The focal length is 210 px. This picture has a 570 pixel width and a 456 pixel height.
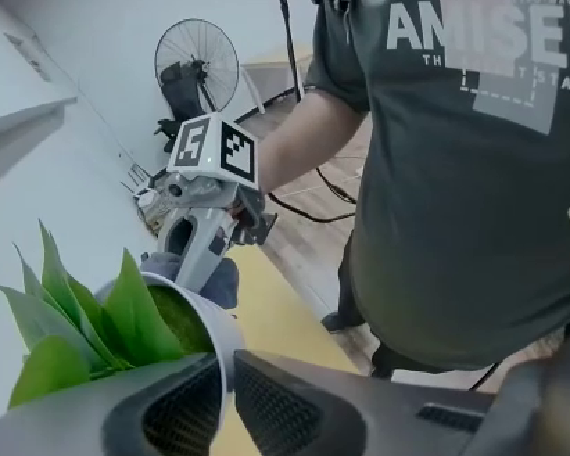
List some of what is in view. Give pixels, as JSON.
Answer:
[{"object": "fan", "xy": [194, 64]}]

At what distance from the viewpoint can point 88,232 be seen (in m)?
0.70

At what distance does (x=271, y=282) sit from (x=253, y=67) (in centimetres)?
258.5

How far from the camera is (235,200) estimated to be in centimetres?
19.8

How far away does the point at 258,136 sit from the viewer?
247.2 centimetres

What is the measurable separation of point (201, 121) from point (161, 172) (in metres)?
2.81

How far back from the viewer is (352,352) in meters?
1.01

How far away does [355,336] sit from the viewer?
1053 mm

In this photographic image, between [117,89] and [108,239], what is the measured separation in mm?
1906

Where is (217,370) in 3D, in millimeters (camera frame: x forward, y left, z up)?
(85, 30, -71)

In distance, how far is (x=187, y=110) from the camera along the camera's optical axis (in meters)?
1.98

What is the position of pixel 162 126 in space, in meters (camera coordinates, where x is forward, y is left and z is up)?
(1.955, 1.276, 1.175)

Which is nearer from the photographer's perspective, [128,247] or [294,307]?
[294,307]

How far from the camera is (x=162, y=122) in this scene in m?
1.95

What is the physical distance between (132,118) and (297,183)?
1.97 metres

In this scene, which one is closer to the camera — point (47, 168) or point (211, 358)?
point (211, 358)

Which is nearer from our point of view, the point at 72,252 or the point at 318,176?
the point at 72,252

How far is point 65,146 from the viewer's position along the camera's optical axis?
34.59 inches
